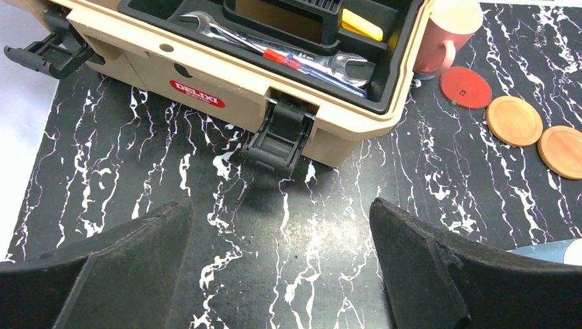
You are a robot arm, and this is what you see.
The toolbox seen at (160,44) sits 22 centimeters from the gripper's fingertips.
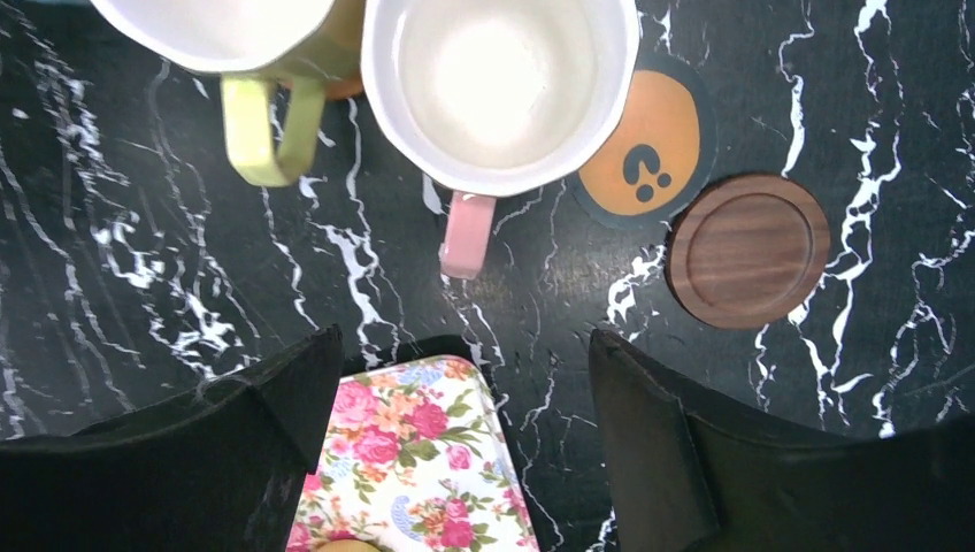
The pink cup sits 8 centimeters from the gripper's fingertips.
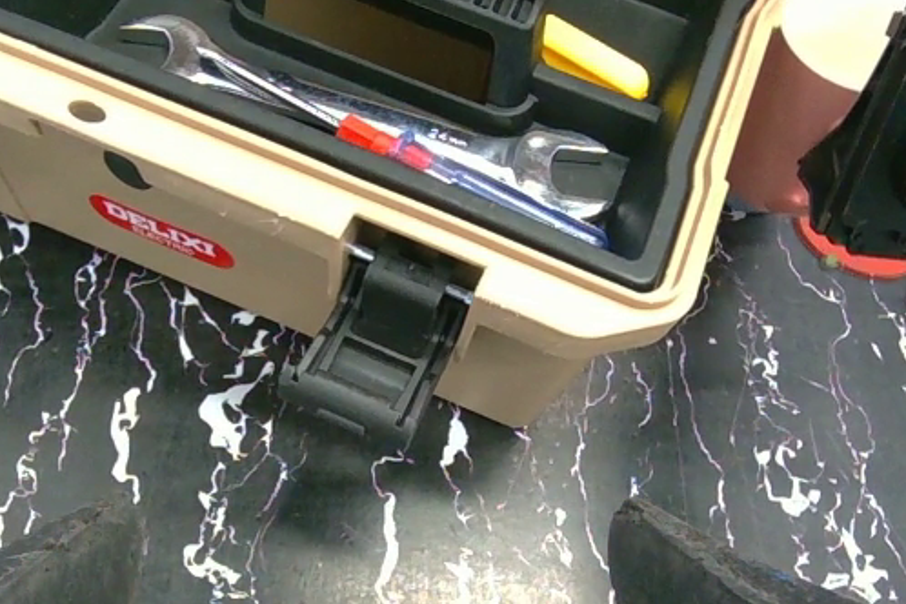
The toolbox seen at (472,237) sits 15 centimeters from the gripper's fingertips.
